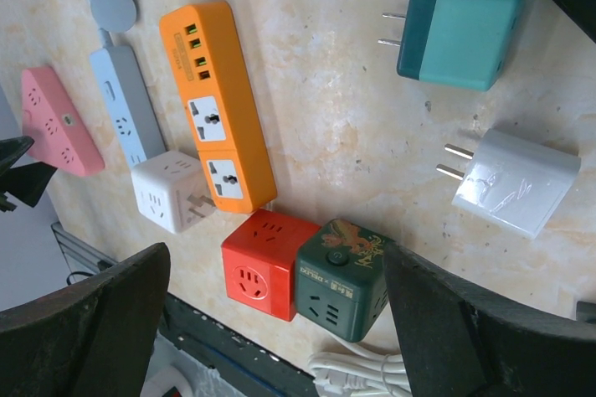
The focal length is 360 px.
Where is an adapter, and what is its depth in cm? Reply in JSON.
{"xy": [519, 177], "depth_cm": 16.7}
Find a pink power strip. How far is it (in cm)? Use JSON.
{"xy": [63, 147], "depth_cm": 47.8}
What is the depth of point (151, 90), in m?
0.361
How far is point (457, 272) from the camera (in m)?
0.238
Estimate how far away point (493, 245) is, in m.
0.216
